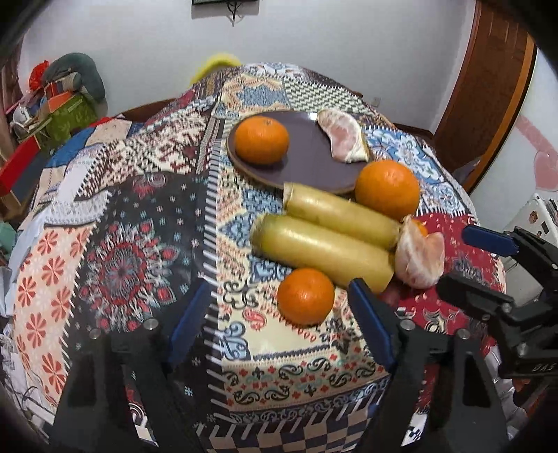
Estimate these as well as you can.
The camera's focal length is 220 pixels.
> At what distance from the camera does the dark plate @ <307, 164> appear? Tell me briefly.
Relative to the camera, the dark plate @ <307, 164> sits at a depth of 25.9 cm.
> At what distance from the camera does the patchwork cloth @ <146, 244> appear? Tell me briefly.
Relative to the camera, the patchwork cloth @ <146, 244> sits at a depth of 15.3 cm.
> At what distance from the camera does the large orange @ <387, 190> appear? Tell me briefly.
Relative to the camera, the large orange @ <387, 190> sits at a depth of 16.7 cm.
> At what distance from the camera does point <194, 136> appear? Tell me briefly.
Relative to the camera, point <194, 136> sits at a depth of 27.3 cm.
> At what distance from the camera does point <210, 349> appear? Tell me briefly.
Relative to the camera, point <210, 349> sits at a depth of 11.2 cm.
